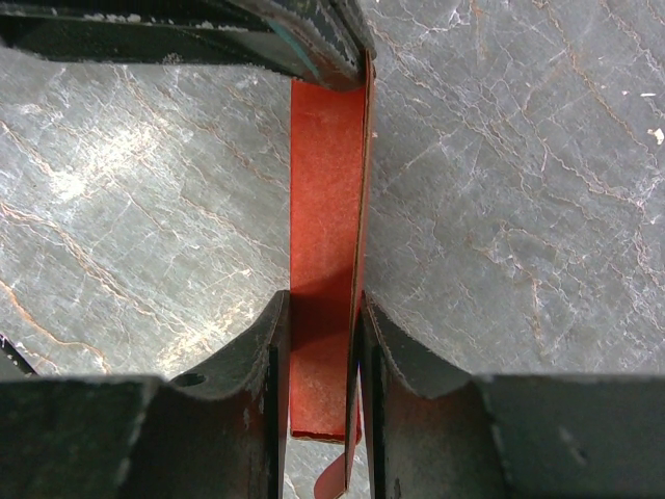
(1) What distance is there between the surface at (x=294, y=303) and the surface at (x=257, y=149), in cm? A rough figure will do. Answer in JSON.
Solution: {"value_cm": 10}
(2) What distance is there between the surface at (x=403, y=50) and the surface at (x=610, y=250), in cm? A rough figure will do. Answer in JSON.
Solution: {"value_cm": 16}
(3) What distance is there between the surface at (x=659, y=348) and the surface at (x=77, y=176), in cm? A rough figure will do. Answer in JSON.
Solution: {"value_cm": 34}
(4) What's the depth of the surface at (x=257, y=149) in this frame, in cm? A rough figure will do. Answer in JSON.
Solution: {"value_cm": 20}
(5) What's the range from the camera to the surface at (x=294, y=303), in cm? A rough figure will do. Answer in JSON.
Solution: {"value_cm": 14}
